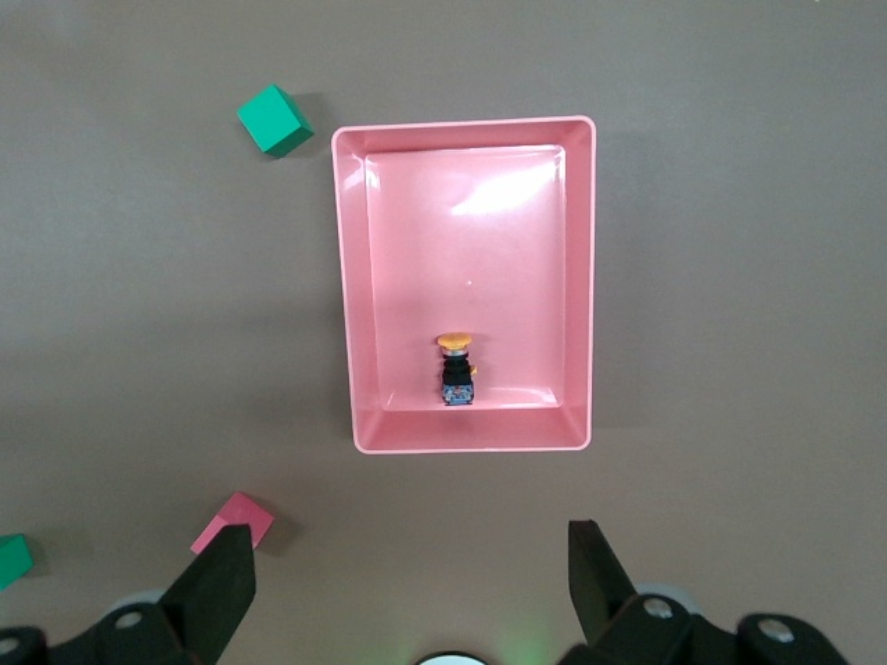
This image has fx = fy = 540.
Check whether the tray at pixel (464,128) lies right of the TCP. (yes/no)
Yes.

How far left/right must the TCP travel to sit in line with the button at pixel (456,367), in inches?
It's 1.0 inches right.

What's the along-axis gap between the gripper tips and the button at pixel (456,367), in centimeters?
Around 44.3 centimeters forward.

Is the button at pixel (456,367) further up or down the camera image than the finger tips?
The button at pixel (456,367) is further up in the camera image.

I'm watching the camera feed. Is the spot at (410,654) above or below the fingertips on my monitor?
In the image, the spot at (410,654) is below the fingertips.

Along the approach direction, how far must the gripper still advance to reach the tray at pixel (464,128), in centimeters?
Approx. 35.9 centimeters.

